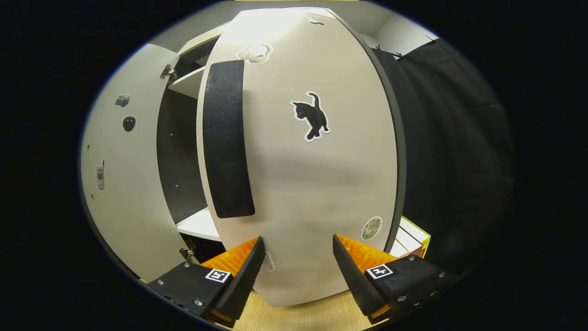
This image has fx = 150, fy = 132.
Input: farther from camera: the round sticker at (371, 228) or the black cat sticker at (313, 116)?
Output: the round sticker
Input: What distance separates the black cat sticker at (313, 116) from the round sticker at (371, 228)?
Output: 169 millimeters
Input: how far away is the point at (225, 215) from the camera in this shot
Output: 114 millimeters
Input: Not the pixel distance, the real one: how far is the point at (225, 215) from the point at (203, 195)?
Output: 432 millimeters
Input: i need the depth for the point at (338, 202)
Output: 145 millimeters
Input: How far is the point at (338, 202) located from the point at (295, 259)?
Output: 96 millimeters
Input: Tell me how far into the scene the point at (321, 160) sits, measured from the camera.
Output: 137 millimeters
